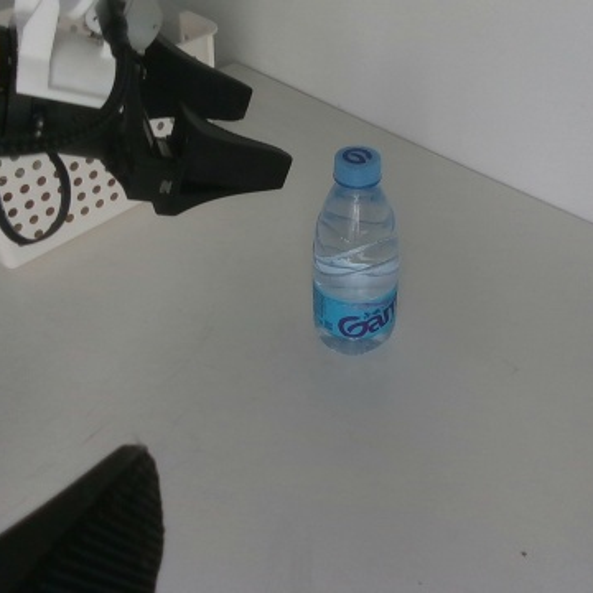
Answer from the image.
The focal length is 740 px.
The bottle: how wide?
6.1 cm.
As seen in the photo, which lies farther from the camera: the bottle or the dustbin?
The dustbin.
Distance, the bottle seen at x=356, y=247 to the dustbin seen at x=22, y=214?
29.8 cm.
